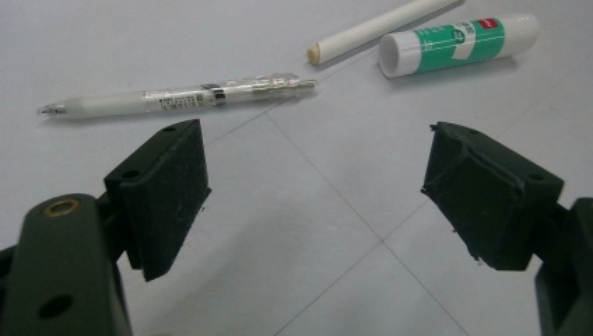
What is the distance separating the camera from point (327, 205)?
14.6cm

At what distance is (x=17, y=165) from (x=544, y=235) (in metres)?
0.208

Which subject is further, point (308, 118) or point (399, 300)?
point (308, 118)

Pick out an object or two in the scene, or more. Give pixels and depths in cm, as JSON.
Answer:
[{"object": "pen", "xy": [175, 98], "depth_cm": 16.2}]

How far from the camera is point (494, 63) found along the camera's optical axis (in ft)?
0.662

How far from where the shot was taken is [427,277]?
0.131 m

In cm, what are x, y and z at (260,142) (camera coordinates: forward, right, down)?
(16.2, -1.9, -1.4)

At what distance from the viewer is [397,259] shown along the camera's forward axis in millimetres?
134

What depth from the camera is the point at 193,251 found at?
131mm

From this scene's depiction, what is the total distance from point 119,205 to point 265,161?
0.088 metres

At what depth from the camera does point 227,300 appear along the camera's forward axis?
0.402 feet

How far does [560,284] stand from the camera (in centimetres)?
6.1

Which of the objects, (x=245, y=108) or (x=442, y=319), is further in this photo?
(x=245, y=108)

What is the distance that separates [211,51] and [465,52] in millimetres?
155

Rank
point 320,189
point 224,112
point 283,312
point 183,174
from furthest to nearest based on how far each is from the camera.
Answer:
1. point 224,112
2. point 320,189
3. point 283,312
4. point 183,174

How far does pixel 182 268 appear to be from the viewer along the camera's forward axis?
0.128 m

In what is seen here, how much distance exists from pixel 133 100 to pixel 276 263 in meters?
0.116

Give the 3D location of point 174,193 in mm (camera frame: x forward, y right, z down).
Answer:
(85, -34, 7)
